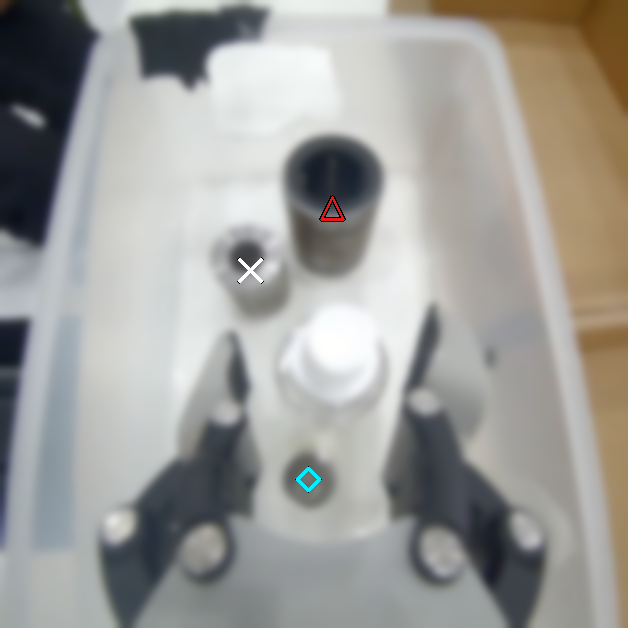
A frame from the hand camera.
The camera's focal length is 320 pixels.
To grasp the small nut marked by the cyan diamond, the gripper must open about 0.9 inches.
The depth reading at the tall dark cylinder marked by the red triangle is 6.0 inches.
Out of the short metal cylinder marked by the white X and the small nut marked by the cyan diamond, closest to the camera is the small nut.
